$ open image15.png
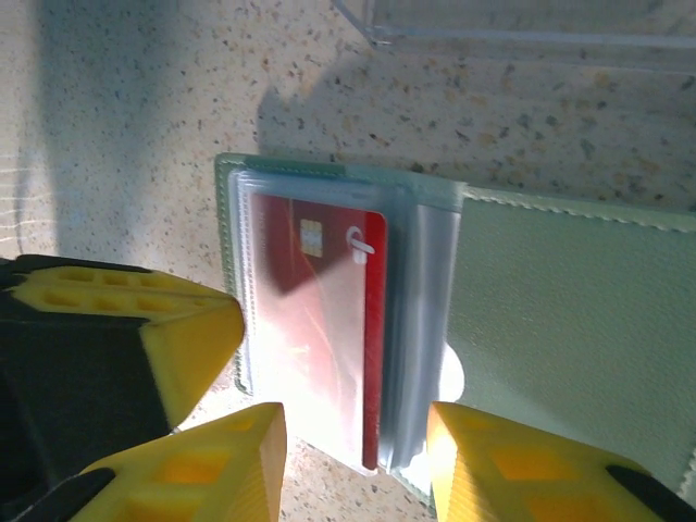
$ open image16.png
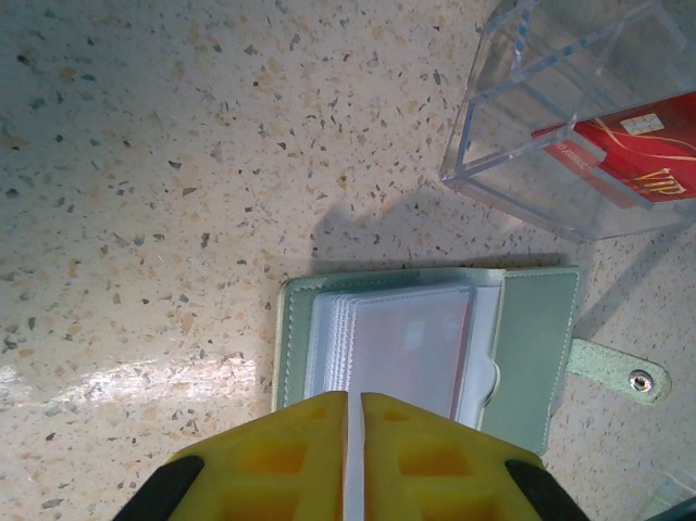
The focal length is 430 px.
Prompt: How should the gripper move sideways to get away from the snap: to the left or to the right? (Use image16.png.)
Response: Left

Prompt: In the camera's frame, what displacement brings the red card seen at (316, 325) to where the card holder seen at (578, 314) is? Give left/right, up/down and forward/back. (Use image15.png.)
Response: Right by 6.2 centimetres, then up by 0.9 centimetres, then back by 4.6 centimetres

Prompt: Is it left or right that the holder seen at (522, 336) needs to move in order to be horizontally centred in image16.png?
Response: Left

